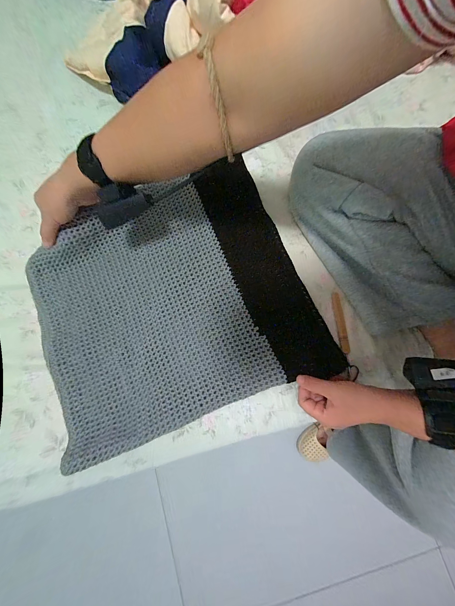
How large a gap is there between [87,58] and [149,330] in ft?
1.68

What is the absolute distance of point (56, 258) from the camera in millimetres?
350

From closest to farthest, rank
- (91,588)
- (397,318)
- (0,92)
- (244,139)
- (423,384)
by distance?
(244,139), (423,384), (397,318), (0,92), (91,588)

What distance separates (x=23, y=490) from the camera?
1.046ft

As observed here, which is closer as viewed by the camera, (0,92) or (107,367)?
(107,367)

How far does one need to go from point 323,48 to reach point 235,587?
1.23 m

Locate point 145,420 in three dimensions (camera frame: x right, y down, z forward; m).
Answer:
(-0.113, 0.161, 0.318)

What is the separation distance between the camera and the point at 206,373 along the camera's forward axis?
0.34 meters

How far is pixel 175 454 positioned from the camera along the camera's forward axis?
0.34 metres

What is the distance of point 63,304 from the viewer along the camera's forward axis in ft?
1.16

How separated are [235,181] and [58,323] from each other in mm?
366

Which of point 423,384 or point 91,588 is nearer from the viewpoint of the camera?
point 423,384

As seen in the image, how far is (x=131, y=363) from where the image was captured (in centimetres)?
34.3

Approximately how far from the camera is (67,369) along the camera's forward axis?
330 mm

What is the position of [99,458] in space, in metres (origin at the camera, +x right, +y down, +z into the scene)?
(-0.162, 0.196, 0.292)

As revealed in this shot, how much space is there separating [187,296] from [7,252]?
0.31 m

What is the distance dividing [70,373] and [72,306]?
10.0cm

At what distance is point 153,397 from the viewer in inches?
13.04

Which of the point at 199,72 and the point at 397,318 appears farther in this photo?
the point at 397,318

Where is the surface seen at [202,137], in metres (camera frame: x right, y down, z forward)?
(-0.026, -0.166, 0.229)

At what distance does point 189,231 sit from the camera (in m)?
0.39

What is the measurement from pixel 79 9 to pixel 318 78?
2.072ft

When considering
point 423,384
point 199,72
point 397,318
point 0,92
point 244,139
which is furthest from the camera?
point 0,92
